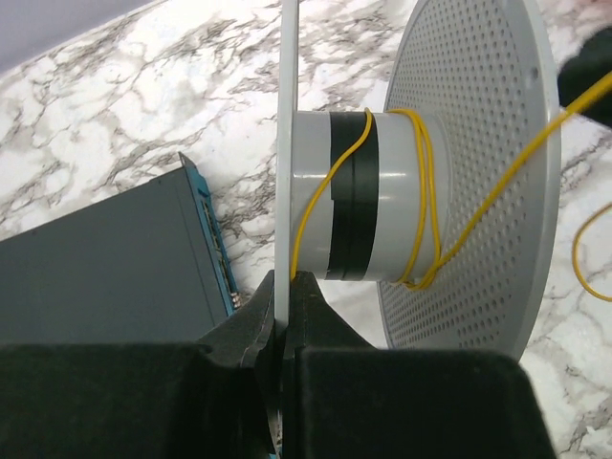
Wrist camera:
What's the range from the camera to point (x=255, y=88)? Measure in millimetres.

451 mm

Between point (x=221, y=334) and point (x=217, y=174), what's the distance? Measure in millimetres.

374 mm

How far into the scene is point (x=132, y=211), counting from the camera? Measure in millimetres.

395 mm

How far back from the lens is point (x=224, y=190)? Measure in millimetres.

432 mm

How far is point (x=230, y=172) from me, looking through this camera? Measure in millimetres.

435 mm

